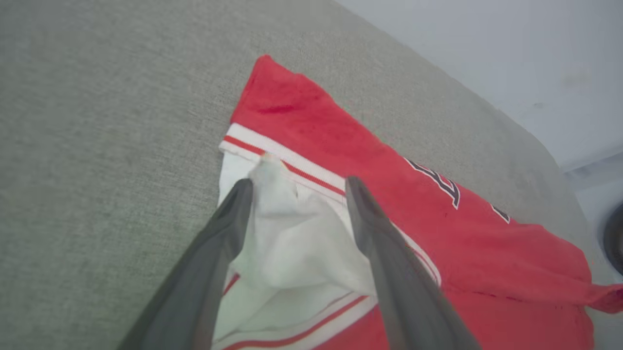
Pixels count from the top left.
- point (218, 61) z distance from camera (millimeters): 182
- nearest to cam (point (138, 132)|point (373, 160)): point (138, 132)
- 3D dist point (138, 132) to point (218, 61) (millimeters): 82
- more distant of point (56, 193) / point (486, 167): point (486, 167)
- distance between point (486, 167) and point (377, 90) (millimeters): 177
